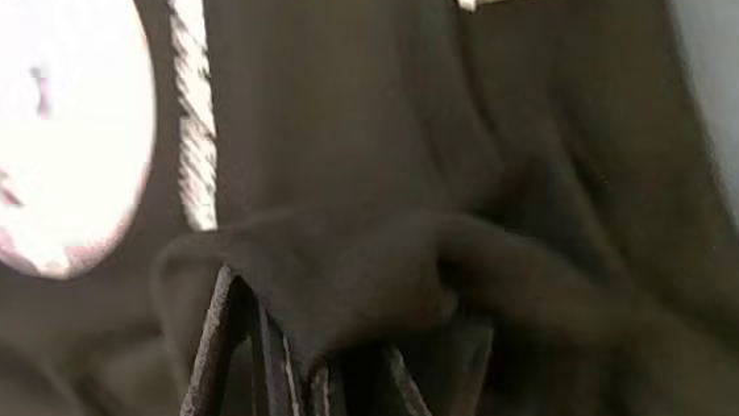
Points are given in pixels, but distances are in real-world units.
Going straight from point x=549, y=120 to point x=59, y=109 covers 6.3 inches.
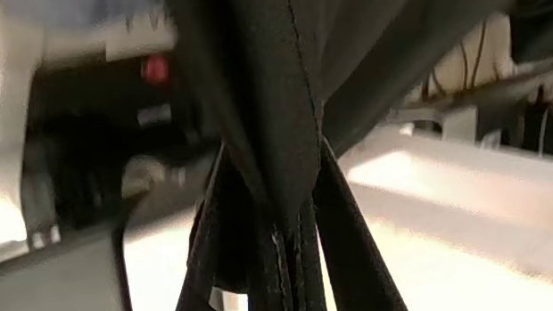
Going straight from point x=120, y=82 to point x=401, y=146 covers 11.5 inches.
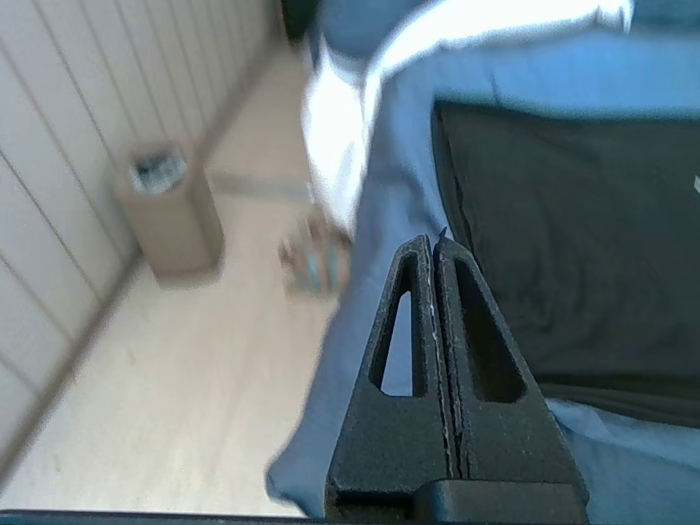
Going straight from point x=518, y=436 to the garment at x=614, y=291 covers 15.8 inches.
